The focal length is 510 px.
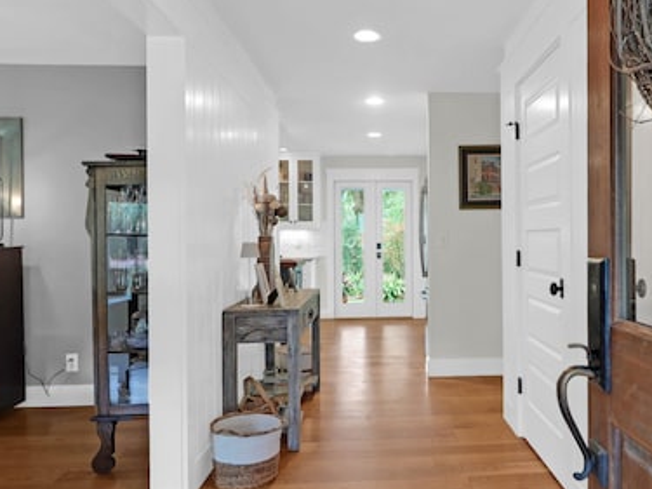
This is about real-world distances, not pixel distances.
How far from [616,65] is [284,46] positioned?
2.78 metres

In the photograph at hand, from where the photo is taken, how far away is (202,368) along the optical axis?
260 cm

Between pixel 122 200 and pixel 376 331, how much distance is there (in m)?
4.15

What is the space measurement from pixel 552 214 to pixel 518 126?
0.77 meters

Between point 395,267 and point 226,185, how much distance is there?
15.7ft

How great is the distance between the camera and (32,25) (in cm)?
322

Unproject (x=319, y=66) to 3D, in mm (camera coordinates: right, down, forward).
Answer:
(-26, -1222, 3604)

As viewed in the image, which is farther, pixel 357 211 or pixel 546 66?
pixel 357 211

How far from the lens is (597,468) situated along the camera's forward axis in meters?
0.79

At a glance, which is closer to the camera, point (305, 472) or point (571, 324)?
point (571, 324)

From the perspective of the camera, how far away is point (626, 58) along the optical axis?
2.20 ft

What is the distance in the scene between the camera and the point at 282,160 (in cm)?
729

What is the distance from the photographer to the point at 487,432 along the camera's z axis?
2.90 m

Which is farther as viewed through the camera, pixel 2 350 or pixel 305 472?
pixel 2 350

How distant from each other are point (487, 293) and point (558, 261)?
193 centimetres

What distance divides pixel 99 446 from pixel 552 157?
9.33ft

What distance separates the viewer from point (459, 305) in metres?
4.14

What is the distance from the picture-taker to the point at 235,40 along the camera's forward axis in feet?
10.4

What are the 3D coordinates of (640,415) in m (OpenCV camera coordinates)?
(0.46, 0.25, 0.67)

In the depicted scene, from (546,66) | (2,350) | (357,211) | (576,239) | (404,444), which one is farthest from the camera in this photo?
(357,211)

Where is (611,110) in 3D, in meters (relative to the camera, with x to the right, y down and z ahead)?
(0.46, -0.22, 0.76)

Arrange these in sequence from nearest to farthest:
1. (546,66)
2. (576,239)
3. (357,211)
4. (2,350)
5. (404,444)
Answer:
1. (576,239)
2. (546,66)
3. (404,444)
4. (2,350)
5. (357,211)

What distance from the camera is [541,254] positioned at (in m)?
2.47
